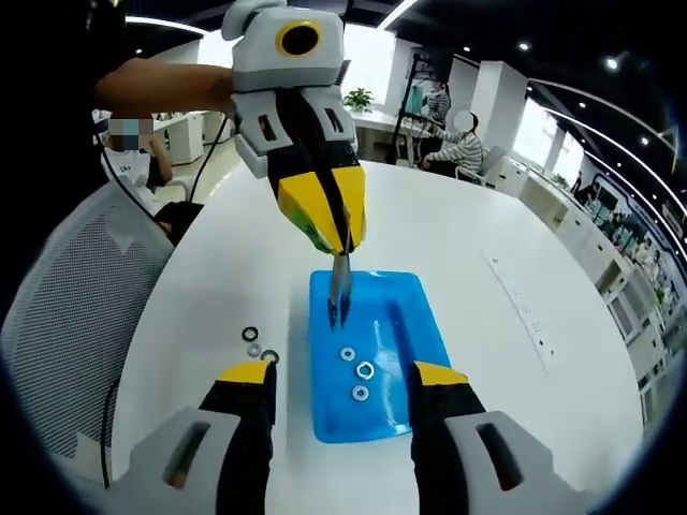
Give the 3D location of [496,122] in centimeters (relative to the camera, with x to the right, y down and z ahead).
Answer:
(270.8, -249.5, 280.5)

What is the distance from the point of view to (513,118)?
269.3 centimetres

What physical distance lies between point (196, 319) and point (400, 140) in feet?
7.907

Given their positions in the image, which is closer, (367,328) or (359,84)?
(367,328)

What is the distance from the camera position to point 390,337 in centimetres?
24.6

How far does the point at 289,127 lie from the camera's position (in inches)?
5.06

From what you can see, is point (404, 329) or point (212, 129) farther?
point (212, 129)

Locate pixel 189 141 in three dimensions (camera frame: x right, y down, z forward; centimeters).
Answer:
(-213.0, -165.9, 223.2)

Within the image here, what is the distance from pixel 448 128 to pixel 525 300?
2083 millimetres

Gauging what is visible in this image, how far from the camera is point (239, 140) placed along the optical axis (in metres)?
0.112

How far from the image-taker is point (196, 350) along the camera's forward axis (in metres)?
0.194

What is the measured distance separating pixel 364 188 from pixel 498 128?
4579mm

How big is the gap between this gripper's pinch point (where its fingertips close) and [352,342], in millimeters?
112

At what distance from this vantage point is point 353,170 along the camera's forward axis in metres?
0.126

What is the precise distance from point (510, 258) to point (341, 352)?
1.458ft

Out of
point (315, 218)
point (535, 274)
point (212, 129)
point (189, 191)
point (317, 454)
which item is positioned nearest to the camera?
point (315, 218)

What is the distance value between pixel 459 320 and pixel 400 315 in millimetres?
93

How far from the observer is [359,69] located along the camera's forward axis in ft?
9.383

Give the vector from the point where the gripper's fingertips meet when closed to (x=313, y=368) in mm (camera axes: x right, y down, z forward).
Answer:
(-30, 27, 47)

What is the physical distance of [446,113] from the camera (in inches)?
65.93

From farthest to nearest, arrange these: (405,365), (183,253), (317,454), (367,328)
(183,253) → (367,328) → (405,365) → (317,454)

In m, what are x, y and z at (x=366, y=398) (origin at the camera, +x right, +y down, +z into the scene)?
(0.021, 0.131, 0.188)

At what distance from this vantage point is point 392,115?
9.636 ft

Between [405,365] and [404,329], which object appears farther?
[404,329]

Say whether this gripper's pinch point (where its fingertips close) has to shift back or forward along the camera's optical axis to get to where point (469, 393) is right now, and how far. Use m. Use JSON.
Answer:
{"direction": "back", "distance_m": 0.056}

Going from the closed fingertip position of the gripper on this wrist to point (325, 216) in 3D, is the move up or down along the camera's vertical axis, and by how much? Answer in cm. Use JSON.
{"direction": "up", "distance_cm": 8.5}

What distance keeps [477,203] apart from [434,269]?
0.444 m
